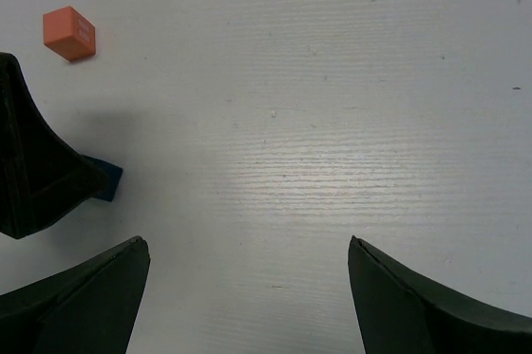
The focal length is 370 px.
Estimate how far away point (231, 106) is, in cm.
29.4
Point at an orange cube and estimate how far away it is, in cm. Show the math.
Pixel: (69, 38)
Edge pixels: (67, 7), (70, 60)
Size in pixels = √((70 − 67)² + (60 − 7)²) = 53 px
True size ≈ 4.4 cm
Distance from the camera = focal length × true size / size in pixels = 370 × 4.4 / 53 = 30.7 cm
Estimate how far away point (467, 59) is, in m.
0.25
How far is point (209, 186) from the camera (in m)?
0.29
